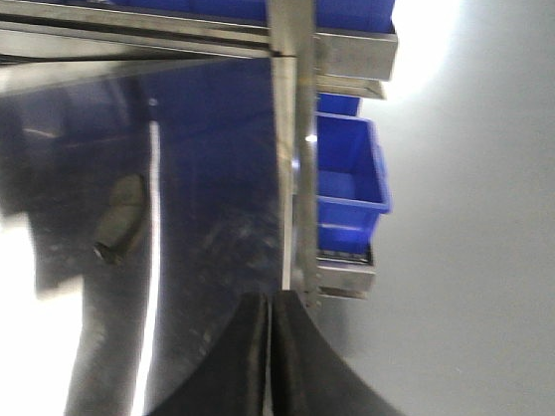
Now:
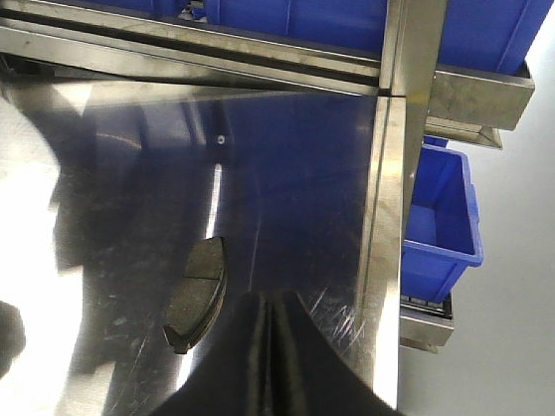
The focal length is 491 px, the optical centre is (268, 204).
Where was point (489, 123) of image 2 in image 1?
[370, 76]
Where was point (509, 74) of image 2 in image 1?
[379, 31]
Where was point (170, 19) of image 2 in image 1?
[79, 3]
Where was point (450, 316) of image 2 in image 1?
[371, 264]
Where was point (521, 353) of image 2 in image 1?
[437, 290]
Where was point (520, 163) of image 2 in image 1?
[426, 129]
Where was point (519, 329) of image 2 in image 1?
[434, 271]
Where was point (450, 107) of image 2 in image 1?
[335, 65]
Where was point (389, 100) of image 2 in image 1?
[280, 59]
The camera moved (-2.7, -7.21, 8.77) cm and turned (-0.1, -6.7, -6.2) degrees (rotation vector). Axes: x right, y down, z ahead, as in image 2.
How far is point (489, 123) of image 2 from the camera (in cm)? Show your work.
Match in image 1: (370, 76)
Lens distortion: small
Without the rotation = (370, 76) rotated by (0.1, 6.7, 6.2) degrees = (446, 86)
Disparity in x = 446 - 489 = -43 px
Pixels from centre = 446 - 268 = 178 px
Depth = (focal length × move right - pixels from centre × move ahead) / disparity = (491 × (-2.7) - 178 × 8.77) / (-43) = (-1325.7 - 1561.06) / (-43) = -2886.76 / (-43) = 67.1 cm
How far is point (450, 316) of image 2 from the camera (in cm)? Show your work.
Match in image 1: (371, 264)
Lens distortion: small
Without the rotation = (371, 264) rotated by (0.1, 6.7, 6.2) degrees = (425, 279)
Disparity in y = 279 - 316 = -37 px
Pixels from centre = 279 - 204 = 75 px
Depth = (focal length × move down - pixels from centre × move ahead) / disparity = (491 × (-7.21) - 75 × 8.77) / (-37) = (-3540.11 - 657.75) / (-37) = -4197.86 / (-37) = 113.5 cm
